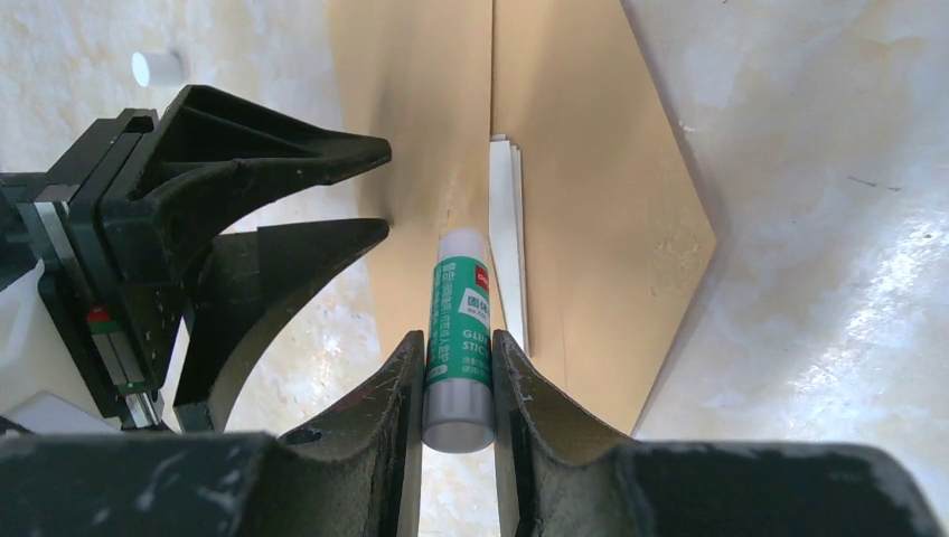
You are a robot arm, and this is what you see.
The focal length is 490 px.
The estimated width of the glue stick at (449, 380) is 1.7 cm.
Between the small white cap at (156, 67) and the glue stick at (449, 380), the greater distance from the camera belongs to the small white cap.
